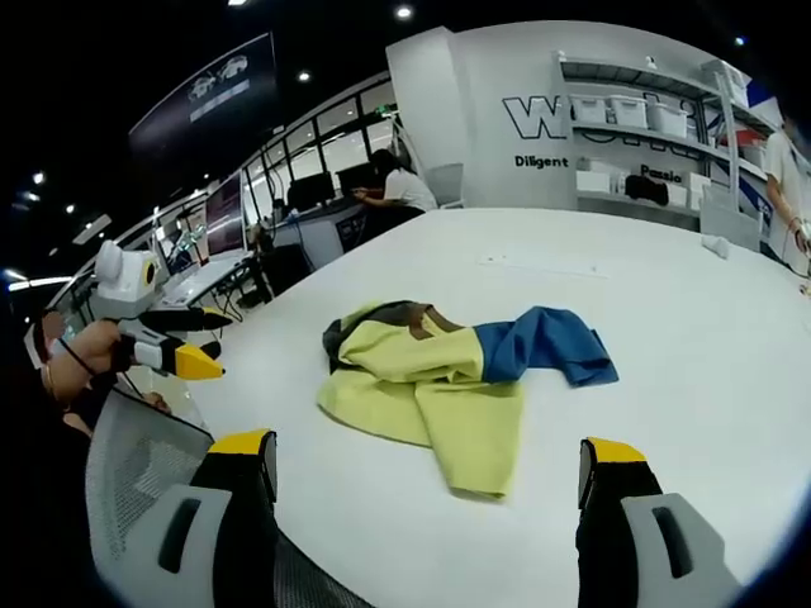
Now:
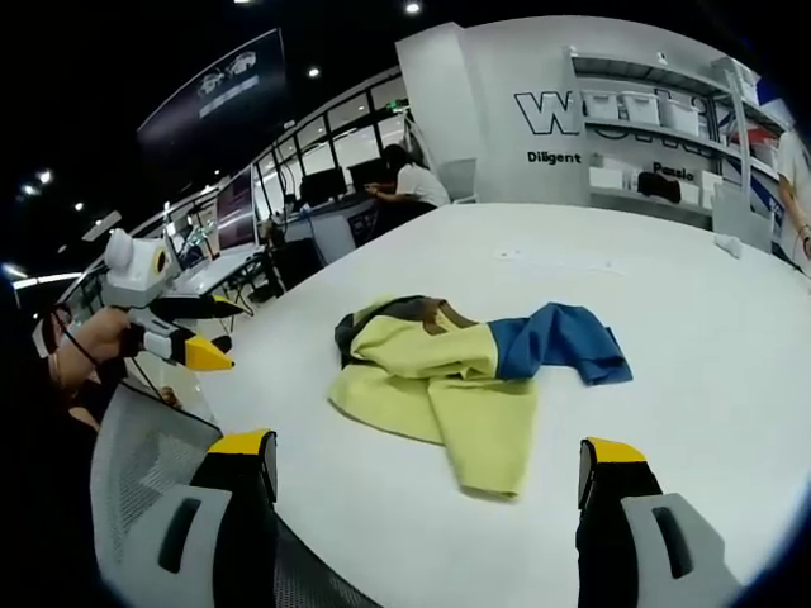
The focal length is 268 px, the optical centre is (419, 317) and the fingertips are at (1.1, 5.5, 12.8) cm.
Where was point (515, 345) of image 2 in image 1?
[501, 348]
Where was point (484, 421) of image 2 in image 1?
[471, 423]
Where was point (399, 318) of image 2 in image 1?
[386, 323]
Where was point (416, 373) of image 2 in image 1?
[403, 377]
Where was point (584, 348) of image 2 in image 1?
[570, 351]
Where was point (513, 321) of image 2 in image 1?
[499, 324]
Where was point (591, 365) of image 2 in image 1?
[576, 367]
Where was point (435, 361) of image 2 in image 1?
[422, 365]
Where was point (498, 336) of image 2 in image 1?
[484, 340]
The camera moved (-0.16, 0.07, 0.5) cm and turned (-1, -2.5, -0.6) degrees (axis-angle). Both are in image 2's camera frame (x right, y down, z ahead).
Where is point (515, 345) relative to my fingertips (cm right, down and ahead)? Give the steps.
In image 1: (501, 348)
Lens distortion: small
Without the rotation = (501, 348) rotated by (1, 2.5, 0.6) degrees = (513, 345)
Shift in x = 513 − 515 = -2 px, too small to triangulate
Depth ≈ 26.3 cm
Right of the camera ≈ 9.9 cm
Down from the camera ≈ 2.9 cm
From the fingertips = (right, down, depth) − fingertips = (9.9, 2.9, 26.3) − (1.1, 5.5, 12.8) = (8.8, -2.6, 13.5) cm
Is that point where the fingertips would close? no
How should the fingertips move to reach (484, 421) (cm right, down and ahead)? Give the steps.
In image 1: (471, 423)
Lens distortion: small
Without the rotation = (471, 423) rotated by (1, 2.5, 0.6) degrees = (482, 419)
Shift in x = 482 − 484 = -2 px, too small to triangulate
Depth ≈ 23.5 cm
Right of the camera ≈ 6.1 cm
Down from the camera ≈ 9.9 cm
From the fingertips = (right, down, depth) − fingertips = (6.1, 9.9, 23.5) − (1.1, 5.5, 12.8) = (5.0, 4.4, 10.7) cm
Is that point where the fingertips would close? no
